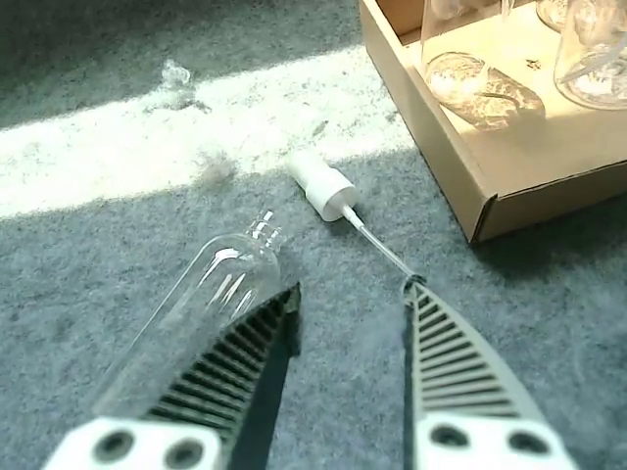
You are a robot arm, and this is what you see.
Depth of the uncapped bottle at (x=211, y=288) from the viewer in m? 0.225
depth from camera for pixel (x=21, y=123)
In m, please. 0.302
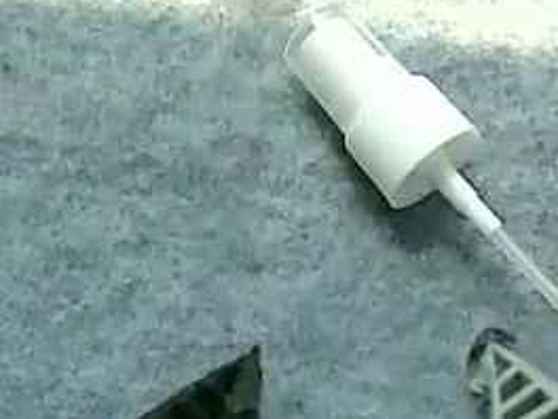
Depth of pixel (x=463, y=28) from the viewer in m? 0.213
depth from camera for pixel (x=254, y=204)
In m, please. 0.202
